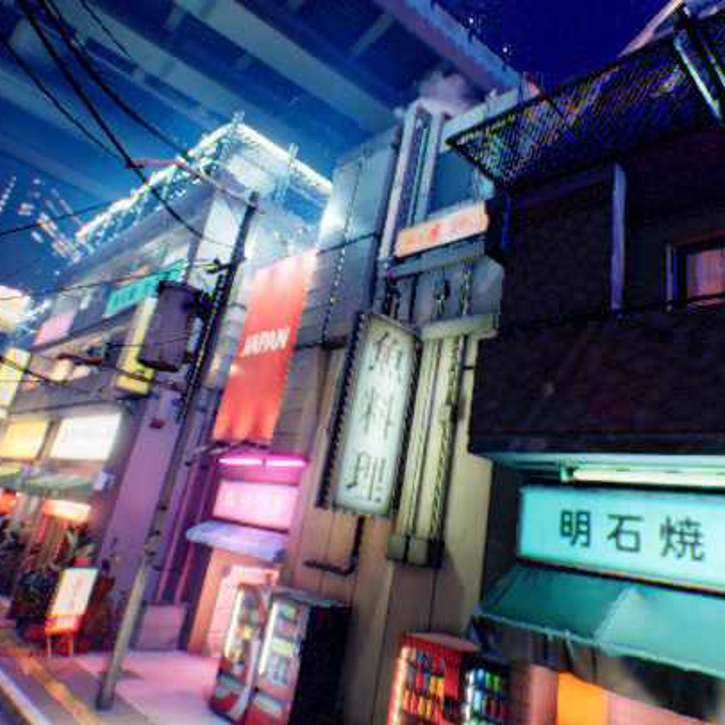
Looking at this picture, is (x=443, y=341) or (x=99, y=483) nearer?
(x=443, y=341)

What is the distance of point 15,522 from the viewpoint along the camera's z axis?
69.9ft

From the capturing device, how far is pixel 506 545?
9.12 m

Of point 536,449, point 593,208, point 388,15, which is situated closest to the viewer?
point 536,449

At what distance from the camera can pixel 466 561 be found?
29.2ft

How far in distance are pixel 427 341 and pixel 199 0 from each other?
21381mm

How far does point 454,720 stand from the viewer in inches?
286

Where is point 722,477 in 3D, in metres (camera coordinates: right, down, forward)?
(2.89, 0.91, 4.41)

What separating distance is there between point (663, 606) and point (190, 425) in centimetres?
889

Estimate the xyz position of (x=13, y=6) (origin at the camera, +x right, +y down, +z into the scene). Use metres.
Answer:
(-17.09, -17.67, 28.51)

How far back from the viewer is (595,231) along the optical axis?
5.59 metres

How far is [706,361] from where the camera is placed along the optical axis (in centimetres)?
431

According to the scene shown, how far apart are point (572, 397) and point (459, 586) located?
4866mm

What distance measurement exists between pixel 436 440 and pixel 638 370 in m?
5.65

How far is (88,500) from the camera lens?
625 inches

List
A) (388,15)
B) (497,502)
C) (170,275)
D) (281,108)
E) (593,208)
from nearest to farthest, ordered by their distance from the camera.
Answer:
1. (593,208)
2. (497,502)
3. (170,275)
4. (388,15)
5. (281,108)

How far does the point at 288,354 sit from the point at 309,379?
169 cm

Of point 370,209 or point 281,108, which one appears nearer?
point 370,209

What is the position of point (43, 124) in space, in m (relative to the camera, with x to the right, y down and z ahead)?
(-21.68, -16.53, 40.18)

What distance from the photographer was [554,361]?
5364 millimetres

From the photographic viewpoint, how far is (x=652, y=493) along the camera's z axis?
529 cm

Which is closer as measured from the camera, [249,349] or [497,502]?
[497,502]

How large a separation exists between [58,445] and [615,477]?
19.6 m
